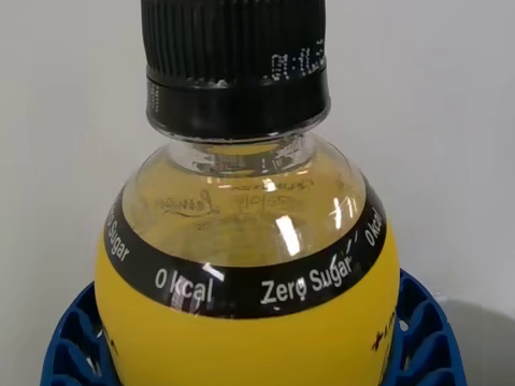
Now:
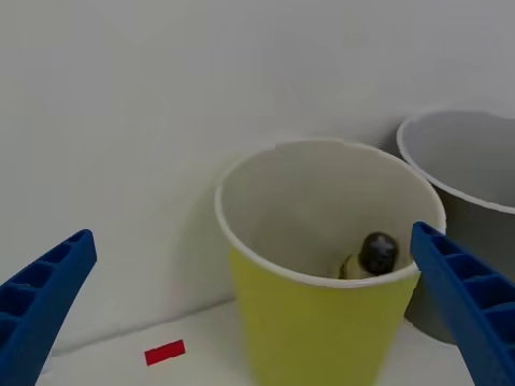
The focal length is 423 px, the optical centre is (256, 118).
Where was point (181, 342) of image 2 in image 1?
out of view
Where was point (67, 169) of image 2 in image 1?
out of view
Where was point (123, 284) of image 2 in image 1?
out of view
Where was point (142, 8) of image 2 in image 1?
out of view
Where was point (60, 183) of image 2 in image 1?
out of view
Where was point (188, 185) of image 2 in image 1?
out of view
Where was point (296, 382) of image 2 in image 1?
out of view
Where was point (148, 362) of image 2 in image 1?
out of view
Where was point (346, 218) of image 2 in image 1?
out of view
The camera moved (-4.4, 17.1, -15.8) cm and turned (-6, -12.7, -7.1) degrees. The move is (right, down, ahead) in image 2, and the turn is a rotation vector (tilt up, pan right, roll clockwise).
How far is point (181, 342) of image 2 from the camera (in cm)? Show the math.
Same point in image 1: out of view, so can't triangulate
Depth by eye ≈ 51.4 cm
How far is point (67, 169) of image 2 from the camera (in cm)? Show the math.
Same point in image 1: out of view, so can't triangulate
Depth by eye ≈ 39.4 cm
